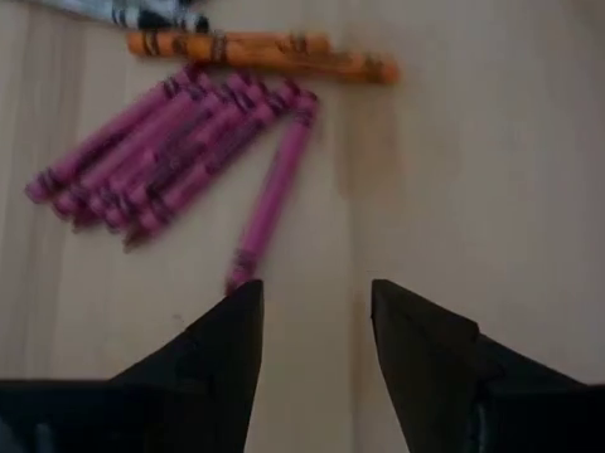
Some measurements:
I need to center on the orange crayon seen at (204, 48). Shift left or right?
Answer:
From what I can see, left.
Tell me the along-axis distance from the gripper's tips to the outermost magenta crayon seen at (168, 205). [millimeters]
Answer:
55 mm from the fingertips.
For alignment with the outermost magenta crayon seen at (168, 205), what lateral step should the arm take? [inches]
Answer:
For the outermost magenta crayon seen at (168, 205): 2.2 in to the left.
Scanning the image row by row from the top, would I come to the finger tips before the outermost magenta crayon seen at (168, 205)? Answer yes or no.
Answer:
No.
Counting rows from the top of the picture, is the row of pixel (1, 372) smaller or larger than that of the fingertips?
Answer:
The row number is larger for pixel (1, 372).
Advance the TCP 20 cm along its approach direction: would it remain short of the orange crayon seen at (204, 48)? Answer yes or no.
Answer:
No.
